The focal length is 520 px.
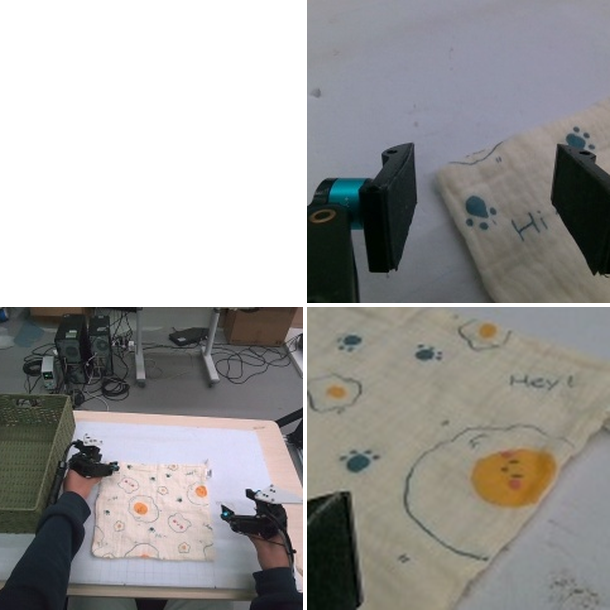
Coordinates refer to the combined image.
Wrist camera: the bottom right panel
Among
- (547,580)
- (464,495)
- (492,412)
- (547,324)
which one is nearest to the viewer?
(547,580)

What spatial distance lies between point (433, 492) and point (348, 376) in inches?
3.86

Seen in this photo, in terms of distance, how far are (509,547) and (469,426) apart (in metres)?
0.072

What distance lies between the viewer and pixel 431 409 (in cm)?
25.2

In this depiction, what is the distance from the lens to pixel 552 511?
7.88 inches

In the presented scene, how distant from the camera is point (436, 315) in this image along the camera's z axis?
1.045 feet

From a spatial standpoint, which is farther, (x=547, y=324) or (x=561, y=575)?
(x=547, y=324)

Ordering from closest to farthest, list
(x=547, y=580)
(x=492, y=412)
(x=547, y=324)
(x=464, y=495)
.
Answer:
(x=547, y=580) → (x=464, y=495) → (x=492, y=412) → (x=547, y=324)

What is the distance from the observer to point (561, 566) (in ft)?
0.595

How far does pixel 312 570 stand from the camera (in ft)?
0.286

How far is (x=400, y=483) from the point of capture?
0.717 feet

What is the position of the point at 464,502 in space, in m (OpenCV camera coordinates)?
(0.003, 0.018, 0.207)

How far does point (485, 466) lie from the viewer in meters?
0.221

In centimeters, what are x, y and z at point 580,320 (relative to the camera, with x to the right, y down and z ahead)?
(7.2, -8.1, 30.4)

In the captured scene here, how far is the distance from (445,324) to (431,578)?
17.6 centimetres

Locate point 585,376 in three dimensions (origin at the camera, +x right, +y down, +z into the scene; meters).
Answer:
(0.066, -0.042, 0.263)

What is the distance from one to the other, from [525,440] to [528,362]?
0.206 feet

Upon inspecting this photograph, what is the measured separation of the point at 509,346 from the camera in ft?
0.948

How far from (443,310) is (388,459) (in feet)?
0.432

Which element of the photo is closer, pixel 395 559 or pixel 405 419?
pixel 395 559

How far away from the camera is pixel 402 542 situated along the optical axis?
0.195 metres
